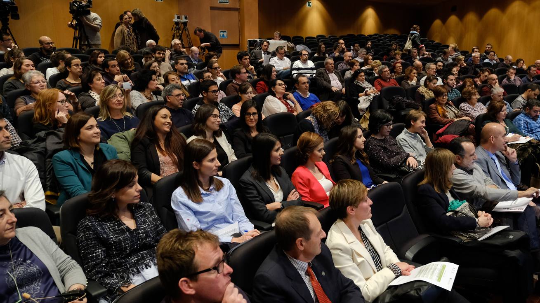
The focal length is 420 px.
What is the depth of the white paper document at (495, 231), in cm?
252.3
